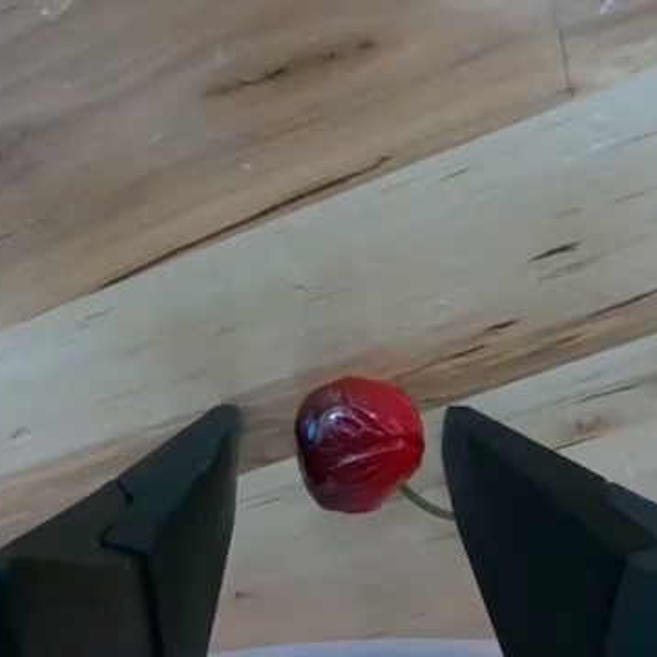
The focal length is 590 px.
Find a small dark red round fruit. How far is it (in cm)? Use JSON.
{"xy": [356, 426], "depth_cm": 9.2}
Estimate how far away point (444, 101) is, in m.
0.085
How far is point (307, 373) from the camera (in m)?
0.105
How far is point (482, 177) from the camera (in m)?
0.090
